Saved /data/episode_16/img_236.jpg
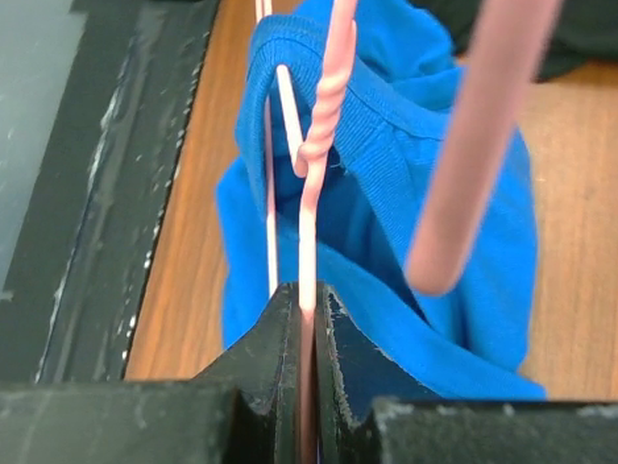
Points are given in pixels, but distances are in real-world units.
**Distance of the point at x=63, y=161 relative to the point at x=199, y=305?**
160 mm.

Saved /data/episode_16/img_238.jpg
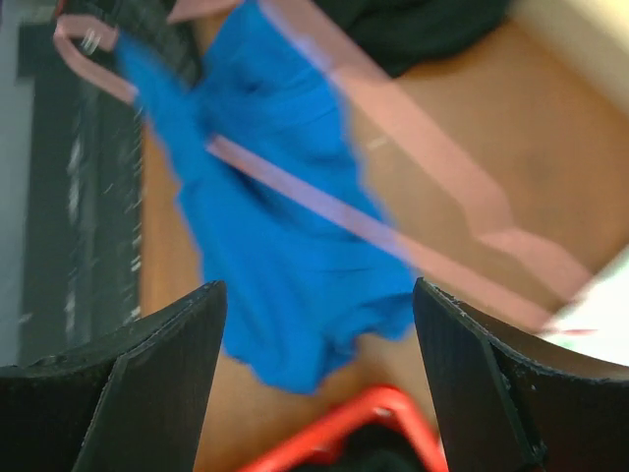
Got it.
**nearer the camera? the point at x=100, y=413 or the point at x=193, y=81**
The point at x=100, y=413.

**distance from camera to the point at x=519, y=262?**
342 mm.

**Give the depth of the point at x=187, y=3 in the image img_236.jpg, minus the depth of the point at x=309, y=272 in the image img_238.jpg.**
88 mm.

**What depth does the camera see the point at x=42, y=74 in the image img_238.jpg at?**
384 mm.

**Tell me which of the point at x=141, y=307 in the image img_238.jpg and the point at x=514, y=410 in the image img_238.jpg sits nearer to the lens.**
The point at x=514, y=410 in the image img_238.jpg.

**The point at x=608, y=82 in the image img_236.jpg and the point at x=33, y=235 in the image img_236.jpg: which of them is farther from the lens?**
The point at x=33, y=235 in the image img_236.jpg.

